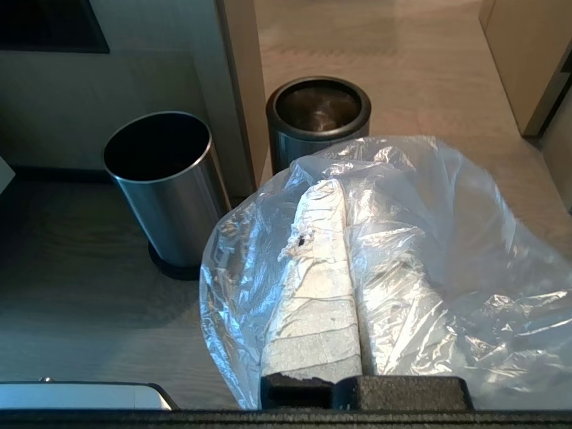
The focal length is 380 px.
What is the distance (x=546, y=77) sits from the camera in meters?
0.994

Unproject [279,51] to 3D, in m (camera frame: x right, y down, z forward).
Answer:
(-0.026, -0.640, 1.509)

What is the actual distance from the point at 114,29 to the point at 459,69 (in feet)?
3.828

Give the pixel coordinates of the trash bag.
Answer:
(433, 280)

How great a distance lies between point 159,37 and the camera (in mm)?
716

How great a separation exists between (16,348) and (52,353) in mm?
79

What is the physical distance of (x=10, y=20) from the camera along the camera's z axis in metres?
0.738

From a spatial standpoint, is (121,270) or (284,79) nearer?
(121,270)

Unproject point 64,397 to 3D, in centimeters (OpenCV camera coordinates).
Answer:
(-27.9, 23.2, 49.5)

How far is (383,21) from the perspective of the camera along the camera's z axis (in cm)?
163.2

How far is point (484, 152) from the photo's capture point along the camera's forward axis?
107.7 cm

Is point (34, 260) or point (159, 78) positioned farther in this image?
point (34, 260)

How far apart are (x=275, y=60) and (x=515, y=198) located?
980 millimetres

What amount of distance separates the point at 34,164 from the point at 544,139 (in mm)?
1441

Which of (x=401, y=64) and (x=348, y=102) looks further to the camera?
(x=401, y=64)

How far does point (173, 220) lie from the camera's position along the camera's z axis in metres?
0.743

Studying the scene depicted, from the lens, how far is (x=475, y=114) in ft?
3.902

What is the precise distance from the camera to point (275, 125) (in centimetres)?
74.3
